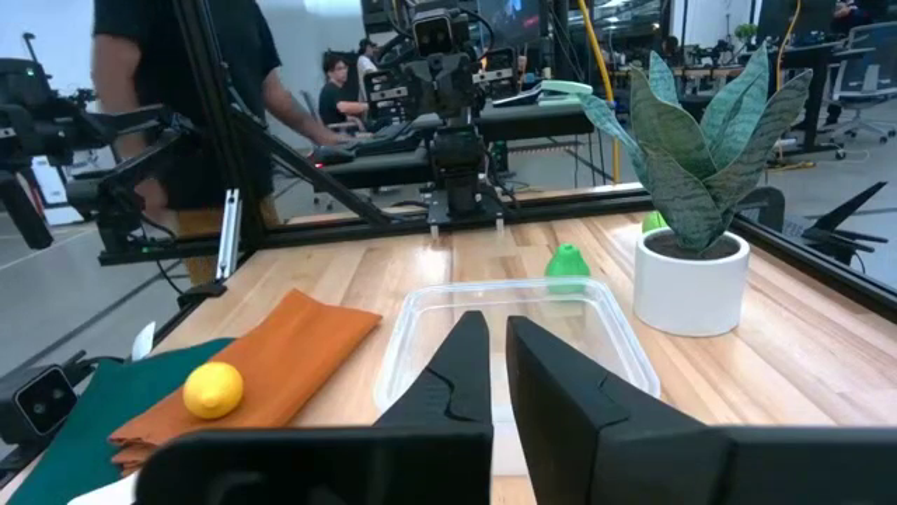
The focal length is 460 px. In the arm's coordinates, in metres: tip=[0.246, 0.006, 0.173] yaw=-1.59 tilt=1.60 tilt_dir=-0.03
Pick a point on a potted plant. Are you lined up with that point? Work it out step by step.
Potted plant: pixel (698, 162)
Going straight down, the gripper lands: below the picture
Offset right in the picture ≈ 0.189 m
Offset up in the picture ≈ 0.265 m
Picture right, in the arm's axes = (cos(yaw), sin(yaw)) = (cos(-1.59), sin(-1.59)) = (-0.019, -1.000)
Picture up, in the arm's axes = (-sin(yaw), cos(yaw)) = (1.000, -0.019)
Move = offset right * picture right + offset up * picture up = 0.189 * (-0.019, -1.000) + 0.265 * (1.000, -0.019) = (0.261, -0.194) m
New position = tip + move = (0.246, 0.006) + (0.261, -0.194) = (0.507, -0.188) m
Length of the move = sqrt(0.261^2 + (-0.194)^2) = 0.325 m
Lined up (within 0.02 m)? 0.325 >= 0.02, so no
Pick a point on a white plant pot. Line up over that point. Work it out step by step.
White plant pot: pixel (690, 292)
Going straight down, the gripper lands: below the picture
Offset right in the picture ≈ 0.191 m
Offset up in the picture ≈ 0.266 m
Picture right, in the arm's axes = (cos(yaw), sin(yaw)) = (cos(-1.59), sin(-1.59)) = (-0.019, -1.000)
Picture up, in the arm's axes = (-sin(yaw), cos(yaw)) = (1.000, -0.019)
Move = offset right * picture right + offset up * picture up = 0.191 * (-0.019, -1.000) + 0.266 * (1.000, -0.019) = (0.262, -0.196) m
New position = tip + move = (0.246, 0.006) + (0.262, -0.196) = (0.508, -0.190) m
Length of the move = sqrt(0.262^2 + (-0.196)^2) = 0.327 m
Lined up already (within 0.02 m)? 0.327 >= 0.02, so no
